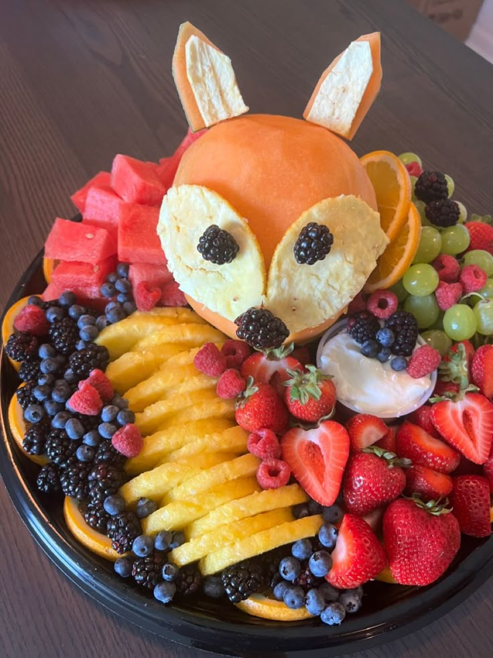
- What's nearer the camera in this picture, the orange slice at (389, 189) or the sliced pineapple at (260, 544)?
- the sliced pineapple
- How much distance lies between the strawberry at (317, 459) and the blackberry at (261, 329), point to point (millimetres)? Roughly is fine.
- 88 millimetres
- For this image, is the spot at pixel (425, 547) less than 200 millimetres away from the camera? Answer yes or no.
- no
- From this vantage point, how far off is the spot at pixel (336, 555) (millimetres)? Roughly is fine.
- 452 millimetres
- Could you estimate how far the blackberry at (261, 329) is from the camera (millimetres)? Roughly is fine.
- 447 millimetres
